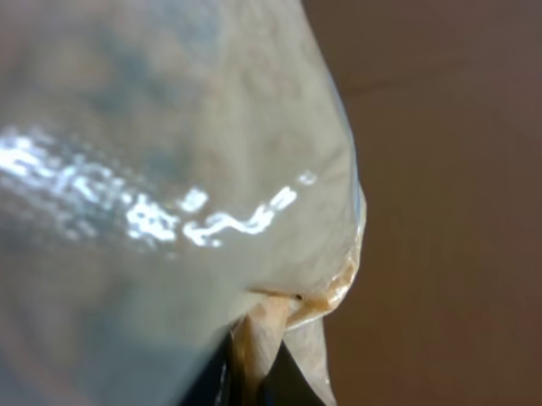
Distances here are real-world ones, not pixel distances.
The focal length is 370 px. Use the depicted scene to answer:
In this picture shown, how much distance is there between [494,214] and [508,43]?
0.129m

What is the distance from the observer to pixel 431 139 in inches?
11.08

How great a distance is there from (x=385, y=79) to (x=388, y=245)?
14.8 cm

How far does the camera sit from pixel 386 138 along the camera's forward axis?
28.8 cm

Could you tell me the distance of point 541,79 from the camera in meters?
0.244

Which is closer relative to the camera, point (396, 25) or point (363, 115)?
point (396, 25)

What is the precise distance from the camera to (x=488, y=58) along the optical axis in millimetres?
245

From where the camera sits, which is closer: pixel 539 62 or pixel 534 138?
pixel 539 62

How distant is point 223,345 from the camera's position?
0.075m

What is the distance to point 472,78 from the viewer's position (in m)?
0.253

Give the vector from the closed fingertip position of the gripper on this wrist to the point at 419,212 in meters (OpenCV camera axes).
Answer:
(0.131, -0.026, 0.221)

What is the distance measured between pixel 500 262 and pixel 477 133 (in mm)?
120

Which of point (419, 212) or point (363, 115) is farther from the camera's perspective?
point (419, 212)

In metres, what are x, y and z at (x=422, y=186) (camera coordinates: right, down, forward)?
(0.121, -0.013, 0.303)

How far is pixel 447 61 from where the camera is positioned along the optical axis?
0.823 feet

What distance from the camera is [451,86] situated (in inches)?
10.18

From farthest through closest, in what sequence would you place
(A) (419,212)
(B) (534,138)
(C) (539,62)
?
(A) (419,212) → (B) (534,138) → (C) (539,62)

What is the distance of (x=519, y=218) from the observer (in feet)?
0.975

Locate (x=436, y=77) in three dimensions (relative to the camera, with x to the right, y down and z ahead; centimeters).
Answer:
(11.2, -8.6, 25.8)

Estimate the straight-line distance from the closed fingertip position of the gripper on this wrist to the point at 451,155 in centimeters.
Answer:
24.8

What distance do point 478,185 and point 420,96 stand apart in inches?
3.38

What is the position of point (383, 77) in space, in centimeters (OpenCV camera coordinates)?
(7.9, -8.9, 26.4)

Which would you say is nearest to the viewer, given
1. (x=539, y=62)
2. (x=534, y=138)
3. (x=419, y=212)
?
(x=539, y=62)

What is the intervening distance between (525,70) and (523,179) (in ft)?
0.264

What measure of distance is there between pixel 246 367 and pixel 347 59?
0.802 feet
